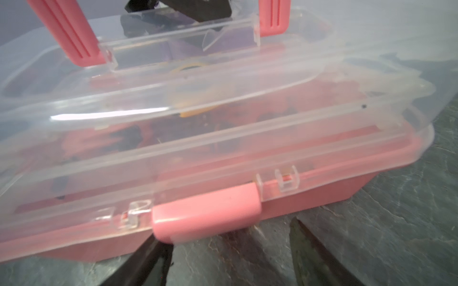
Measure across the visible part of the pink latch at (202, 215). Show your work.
Real span ≈ 4.7 cm
Edges: (152, 228), (260, 202)
Span in pixels = √((260 − 152)² + (228 − 202)²) = 111 px
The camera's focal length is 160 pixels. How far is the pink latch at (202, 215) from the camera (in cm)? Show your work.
Distance from the camera = focal length × real span / span in pixels = 160 × 4.7 / 111 = 6.8 cm
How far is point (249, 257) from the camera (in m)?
0.12
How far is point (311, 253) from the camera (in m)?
0.07
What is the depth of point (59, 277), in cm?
13.2
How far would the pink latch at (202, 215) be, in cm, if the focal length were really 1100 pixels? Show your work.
Distance from the camera = focal length × real span / span in pixels = 1100 × 4.7 / 111 = 46.6 cm
